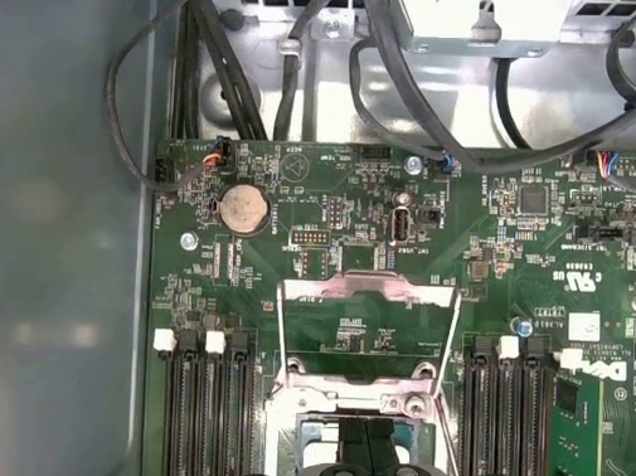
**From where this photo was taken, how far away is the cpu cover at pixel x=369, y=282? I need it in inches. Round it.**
8

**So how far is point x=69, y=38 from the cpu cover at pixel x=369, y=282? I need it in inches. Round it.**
5

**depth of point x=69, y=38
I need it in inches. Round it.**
6

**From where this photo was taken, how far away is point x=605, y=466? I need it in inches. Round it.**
8

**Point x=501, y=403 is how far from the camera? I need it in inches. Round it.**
8

